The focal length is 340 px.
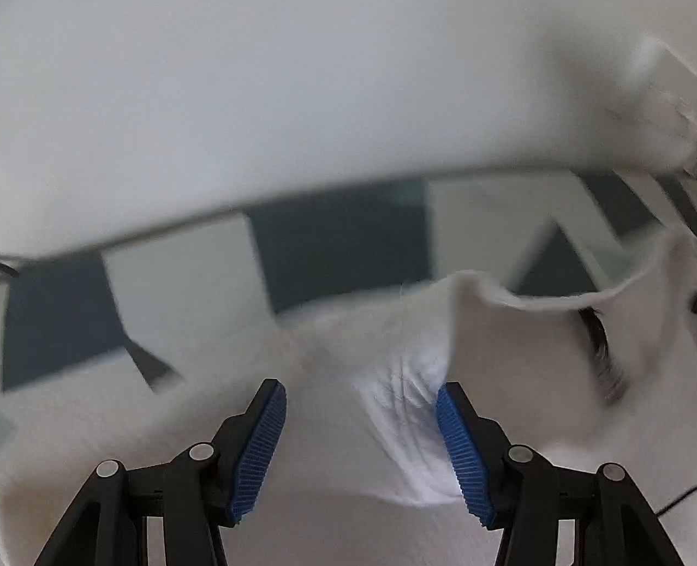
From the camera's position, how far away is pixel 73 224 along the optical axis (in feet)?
0.504

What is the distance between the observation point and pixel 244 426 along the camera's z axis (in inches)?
3.22

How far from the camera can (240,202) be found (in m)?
0.185

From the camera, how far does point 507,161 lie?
8.48 inches

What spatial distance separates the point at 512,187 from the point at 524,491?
20.3 centimetres

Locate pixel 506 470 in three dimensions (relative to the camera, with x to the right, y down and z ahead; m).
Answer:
(0.037, 0.044, 0.063)

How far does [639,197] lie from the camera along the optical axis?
225 mm

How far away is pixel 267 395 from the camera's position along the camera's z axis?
0.323 ft

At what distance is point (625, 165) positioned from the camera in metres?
0.242

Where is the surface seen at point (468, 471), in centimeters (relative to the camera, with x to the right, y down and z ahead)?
(3.1, 5.0, 7.4)

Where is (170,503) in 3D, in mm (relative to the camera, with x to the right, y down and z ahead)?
(-36, 44, 50)

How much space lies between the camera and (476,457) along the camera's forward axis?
7.0 centimetres

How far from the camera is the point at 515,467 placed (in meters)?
0.061

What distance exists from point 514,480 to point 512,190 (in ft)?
0.640
